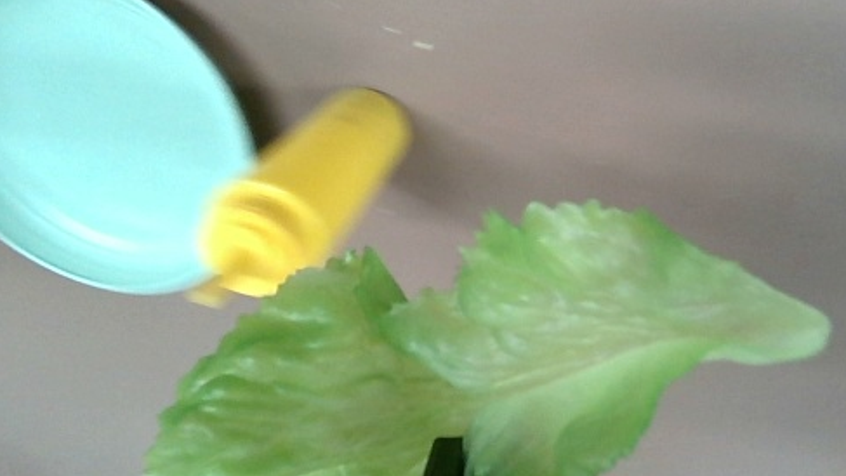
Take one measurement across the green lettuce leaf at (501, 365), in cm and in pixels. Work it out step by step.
Physical span ≈ 16.2 cm
Opposite edges: (159, 429), (810, 308)
Apparent span = √((810 − 159)² + (429 − 308)²) = 662 px
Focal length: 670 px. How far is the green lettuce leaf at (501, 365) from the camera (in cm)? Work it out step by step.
Distance = focal length × physical span ÷ apparent span = 670 × 16.2 ÷ 662 = 16.4 cm
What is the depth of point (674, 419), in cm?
46.4
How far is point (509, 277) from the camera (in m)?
0.162
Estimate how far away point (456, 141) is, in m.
0.383
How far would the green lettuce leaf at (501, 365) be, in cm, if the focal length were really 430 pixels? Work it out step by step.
Distance = focal length × physical span ÷ apparent span = 430 × 16.2 ÷ 662 = 10.5 cm
